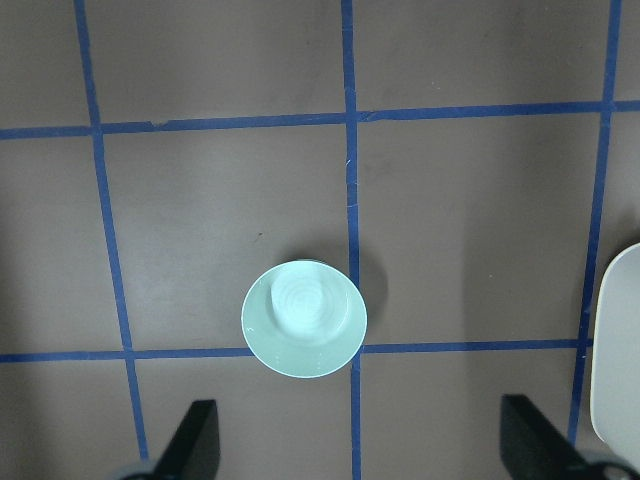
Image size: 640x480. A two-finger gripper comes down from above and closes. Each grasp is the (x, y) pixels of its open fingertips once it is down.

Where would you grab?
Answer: [[340, 316], [373, 322]]

